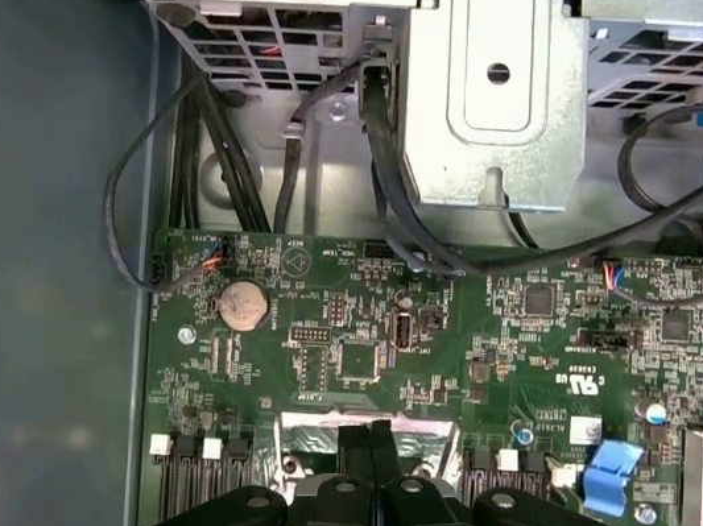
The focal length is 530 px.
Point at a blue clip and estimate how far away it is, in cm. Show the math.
Position in the image: (612, 466)
Endpoints: (597, 512), (620, 442)
Size in pixels = sqrt((620 - 597)^2 + (512 - 442)^2) = 74 px
Physical size: about 3.0 cm
Distance = focal length * physical size / size in pixels = 530 * 3.0 / 74 = 21.5 cm
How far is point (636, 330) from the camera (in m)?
0.22
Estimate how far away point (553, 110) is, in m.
0.14
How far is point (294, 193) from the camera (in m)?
0.24
